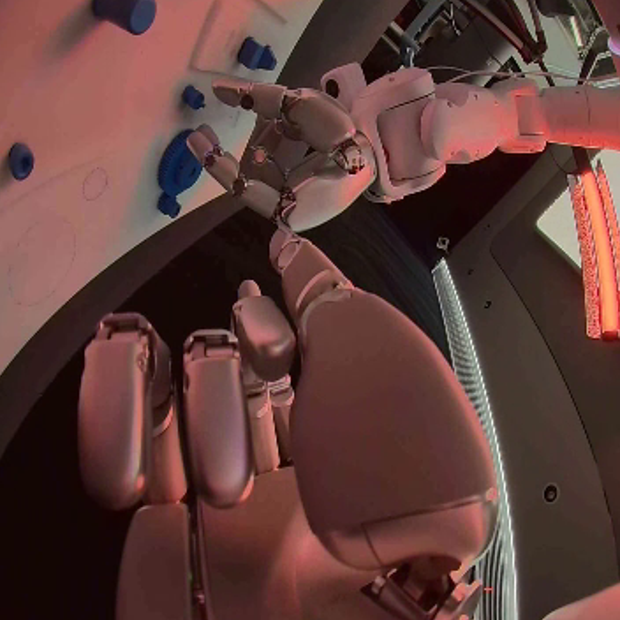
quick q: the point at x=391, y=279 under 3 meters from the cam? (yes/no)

yes

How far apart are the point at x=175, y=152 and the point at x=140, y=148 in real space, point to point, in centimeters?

My estimate is 4.0 centimeters.

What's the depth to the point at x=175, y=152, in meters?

Depth: 0.190 meters.

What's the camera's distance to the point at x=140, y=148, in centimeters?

15.5 centimeters.

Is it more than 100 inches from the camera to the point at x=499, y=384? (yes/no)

no

